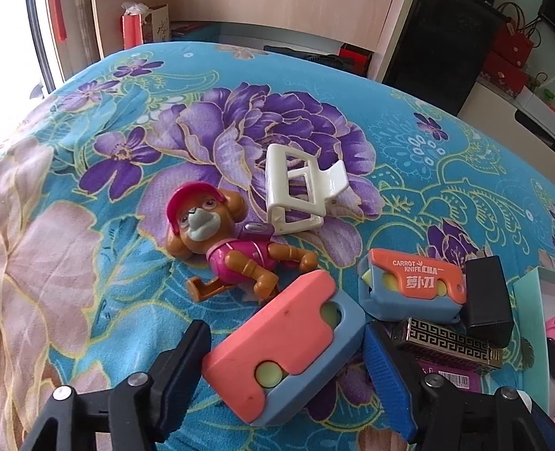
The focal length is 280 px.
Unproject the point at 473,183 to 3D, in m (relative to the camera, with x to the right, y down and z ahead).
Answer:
(0.198, -0.047, 0.229)

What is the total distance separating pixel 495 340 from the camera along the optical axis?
0.393ft

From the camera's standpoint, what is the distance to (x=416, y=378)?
0.070 meters

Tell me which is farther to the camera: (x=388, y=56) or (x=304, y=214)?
(x=388, y=56)

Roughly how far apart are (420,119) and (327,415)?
308mm

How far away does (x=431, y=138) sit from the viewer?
0.841ft

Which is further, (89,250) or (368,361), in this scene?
(89,250)

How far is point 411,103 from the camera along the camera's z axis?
0.293 meters

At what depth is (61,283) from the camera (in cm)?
12.6

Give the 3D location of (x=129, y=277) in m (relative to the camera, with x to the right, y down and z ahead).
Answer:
(-0.083, 0.027, 0.137)

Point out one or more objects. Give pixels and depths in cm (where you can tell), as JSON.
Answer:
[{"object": "toy dog", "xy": [228, 243], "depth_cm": 13.2}, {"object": "white clip", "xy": [301, 190]}, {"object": "pink-and-blue toy knife", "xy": [285, 349], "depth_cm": 9.8}, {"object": "gold patterned lighter", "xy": [445, 341], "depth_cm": 12.1}, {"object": "flowered cloth", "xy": [51, 248], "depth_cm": 13.7}, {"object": "black box", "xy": [486, 301], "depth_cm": 12.4}]

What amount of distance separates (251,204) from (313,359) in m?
0.109

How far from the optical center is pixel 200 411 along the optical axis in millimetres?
104

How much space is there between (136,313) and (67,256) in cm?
6.5

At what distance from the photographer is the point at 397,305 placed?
133mm

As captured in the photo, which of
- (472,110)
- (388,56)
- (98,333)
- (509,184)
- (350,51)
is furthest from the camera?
(350,51)

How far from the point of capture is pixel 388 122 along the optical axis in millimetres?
260

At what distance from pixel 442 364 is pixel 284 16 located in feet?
4.719
